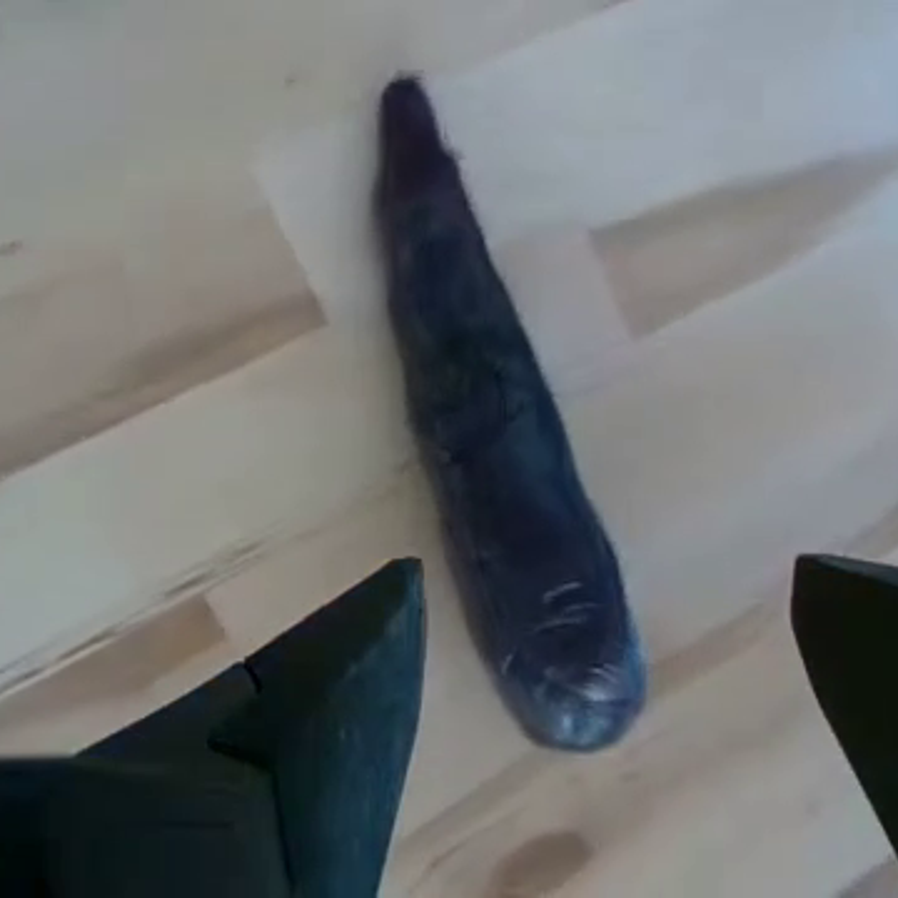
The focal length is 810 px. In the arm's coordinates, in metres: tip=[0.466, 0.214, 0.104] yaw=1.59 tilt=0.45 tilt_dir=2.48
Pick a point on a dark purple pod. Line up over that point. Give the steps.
Dark purple pod: pixel (487, 425)
Going straight down, the gripper lands at: (493, 528)
Offset right in the picture ≈ -0.001 m
Offset up in the picture ≈ 0.023 m
Picture right, in the arm's axes = (cos(yaw), sin(yaw)) = (cos(1.59), sin(1.59)) = (-0.019, 1.000)
Picture up, in the arm's axes = (-sin(yaw), cos(yaw)) = (-1.000, -0.019)
Move = offset right · picture right + offset up · picture up = -0.001 · (-0.019, 1.000) + 0.023 · (-1.000, -0.019) = (-0.023, -0.001) m
Goal = tip + move = (0.466, 0.214) + (-0.023, -0.001) = (0.443, 0.213) m
Distance to move = √((-0.023)² + (-0.001)²) = 0.023 m
Lined up already (within 0.02 m)? 0.023 ≥ 0.02, so no
